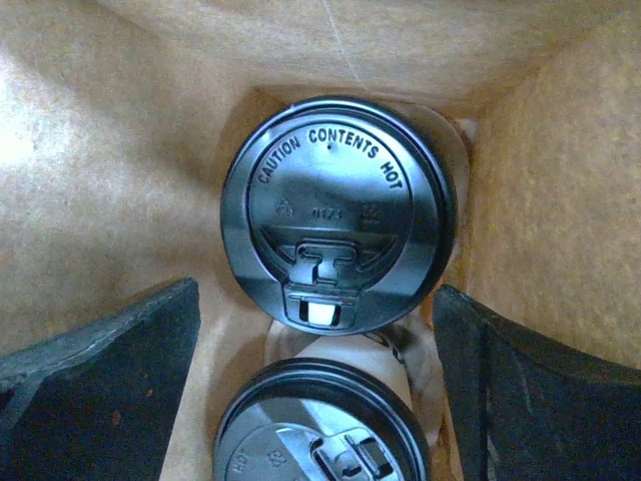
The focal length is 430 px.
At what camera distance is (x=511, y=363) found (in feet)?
0.270

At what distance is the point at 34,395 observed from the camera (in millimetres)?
70

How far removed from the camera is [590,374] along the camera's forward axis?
6.8 centimetres

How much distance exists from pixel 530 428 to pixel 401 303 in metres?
0.079

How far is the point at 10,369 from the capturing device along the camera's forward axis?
74mm

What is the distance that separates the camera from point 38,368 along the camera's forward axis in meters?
0.074

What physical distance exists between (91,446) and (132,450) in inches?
0.74

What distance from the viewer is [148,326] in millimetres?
111

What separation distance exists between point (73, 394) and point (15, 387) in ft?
0.050

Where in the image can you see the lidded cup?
(333, 200)

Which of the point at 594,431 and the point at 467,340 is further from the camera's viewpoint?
the point at 467,340

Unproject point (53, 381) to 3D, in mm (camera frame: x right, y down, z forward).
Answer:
(-46, 24, 74)

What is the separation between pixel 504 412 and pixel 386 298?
0.232ft

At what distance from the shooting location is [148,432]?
0.111 metres

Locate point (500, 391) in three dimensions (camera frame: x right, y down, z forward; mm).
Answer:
(37, 31, 87)

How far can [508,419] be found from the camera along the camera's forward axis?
84 mm

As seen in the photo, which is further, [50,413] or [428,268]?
[428,268]

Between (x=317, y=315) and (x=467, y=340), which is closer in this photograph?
(x=467, y=340)
